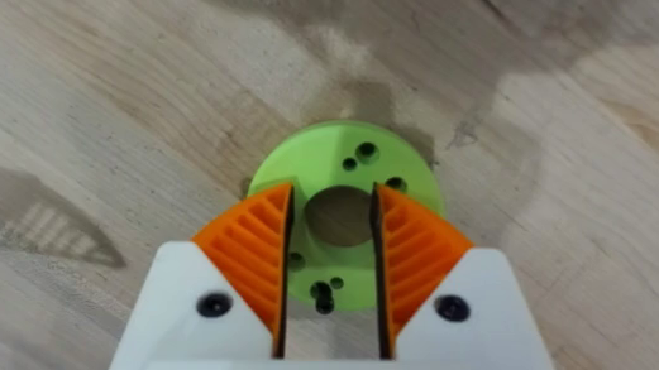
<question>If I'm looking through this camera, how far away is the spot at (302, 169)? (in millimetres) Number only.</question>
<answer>200</answer>
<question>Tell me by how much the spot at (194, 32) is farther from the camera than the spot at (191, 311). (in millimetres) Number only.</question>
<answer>82</answer>
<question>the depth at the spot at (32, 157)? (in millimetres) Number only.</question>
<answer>222</answer>
